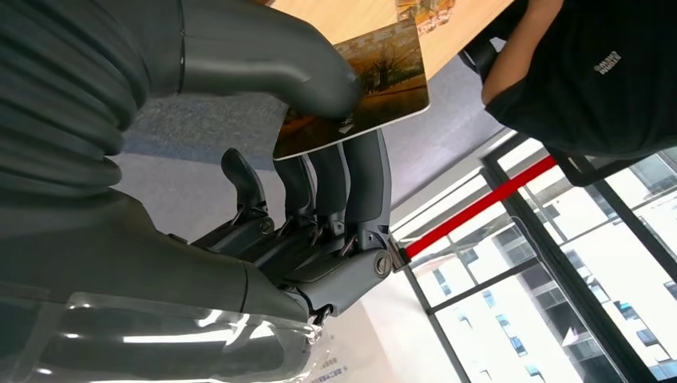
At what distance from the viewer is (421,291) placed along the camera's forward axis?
2.719m

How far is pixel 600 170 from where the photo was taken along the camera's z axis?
0.709 meters

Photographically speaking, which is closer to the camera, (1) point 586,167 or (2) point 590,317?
(1) point 586,167

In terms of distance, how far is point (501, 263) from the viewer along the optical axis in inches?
93.79

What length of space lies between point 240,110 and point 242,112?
0.015 meters

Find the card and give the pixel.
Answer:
(376, 79)

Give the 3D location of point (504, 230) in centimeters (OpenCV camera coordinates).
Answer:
(116.3, 24.3, 238.6)

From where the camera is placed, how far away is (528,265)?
2.262m

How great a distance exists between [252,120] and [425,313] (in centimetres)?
210.4

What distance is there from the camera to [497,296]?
238.5 centimetres

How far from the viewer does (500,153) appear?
2239 millimetres

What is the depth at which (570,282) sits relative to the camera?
2.002 m

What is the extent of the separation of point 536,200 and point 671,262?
2.332ft

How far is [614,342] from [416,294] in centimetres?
123.8

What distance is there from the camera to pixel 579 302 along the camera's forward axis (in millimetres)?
1963

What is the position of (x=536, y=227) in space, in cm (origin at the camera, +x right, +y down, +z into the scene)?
(122.9, 19.6, 211.2)
